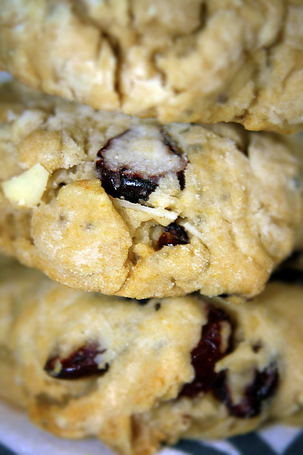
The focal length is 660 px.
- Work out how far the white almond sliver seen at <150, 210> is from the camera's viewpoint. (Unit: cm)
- It's roughly 8.1 cm from the lens.
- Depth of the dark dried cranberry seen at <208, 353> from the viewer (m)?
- Its depth is about 0.089 m.
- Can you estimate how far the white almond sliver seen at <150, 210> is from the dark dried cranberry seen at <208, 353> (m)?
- Estimated: 0.022 m.
